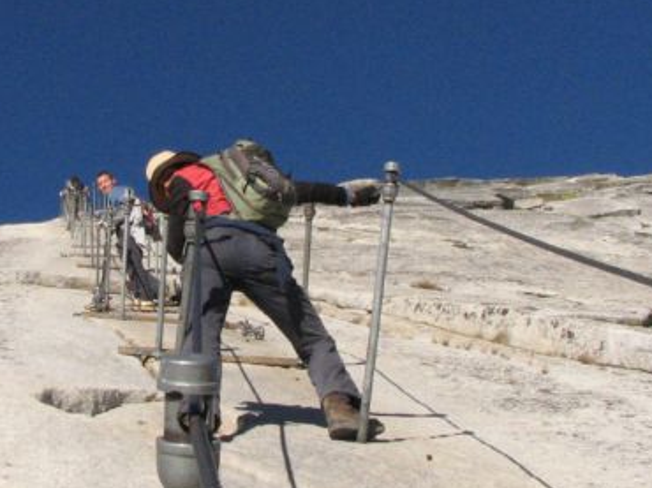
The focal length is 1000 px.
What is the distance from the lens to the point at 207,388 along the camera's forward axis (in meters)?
2.09

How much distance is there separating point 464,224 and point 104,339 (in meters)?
11.3

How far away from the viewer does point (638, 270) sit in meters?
13.1

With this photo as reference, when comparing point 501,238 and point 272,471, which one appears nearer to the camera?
point 272,471

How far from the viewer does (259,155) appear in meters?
5.97

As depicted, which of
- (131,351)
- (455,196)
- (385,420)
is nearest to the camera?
(385,420)

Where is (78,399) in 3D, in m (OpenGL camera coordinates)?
(-1.62, -1.01, -6.51)

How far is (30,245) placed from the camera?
20.6 m

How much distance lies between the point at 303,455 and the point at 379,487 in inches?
23.4

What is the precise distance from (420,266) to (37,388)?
26.5ft

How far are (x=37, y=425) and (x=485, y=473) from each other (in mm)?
2417

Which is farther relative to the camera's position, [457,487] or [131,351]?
[131,351]

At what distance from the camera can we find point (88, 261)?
17.0 m

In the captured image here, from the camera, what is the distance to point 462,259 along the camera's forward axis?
14656 mm

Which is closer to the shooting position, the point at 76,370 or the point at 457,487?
the point at 457,487

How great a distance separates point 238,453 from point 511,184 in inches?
1079

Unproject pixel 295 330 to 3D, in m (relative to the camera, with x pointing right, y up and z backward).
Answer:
(-0.19, -0.52, -6.12)

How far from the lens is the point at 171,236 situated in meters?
6.25

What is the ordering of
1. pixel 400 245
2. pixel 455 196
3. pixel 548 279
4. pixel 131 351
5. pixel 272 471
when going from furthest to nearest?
pixel 455 196, pixel 400 245, pixel 548 279, pixel 131 351, pixel 272 471

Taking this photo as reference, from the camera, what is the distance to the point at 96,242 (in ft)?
50.9

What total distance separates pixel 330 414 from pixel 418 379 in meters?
2.30

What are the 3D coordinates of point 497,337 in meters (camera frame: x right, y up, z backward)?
(1.65, -0.89, -9.87)

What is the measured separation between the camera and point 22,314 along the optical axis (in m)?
9.54
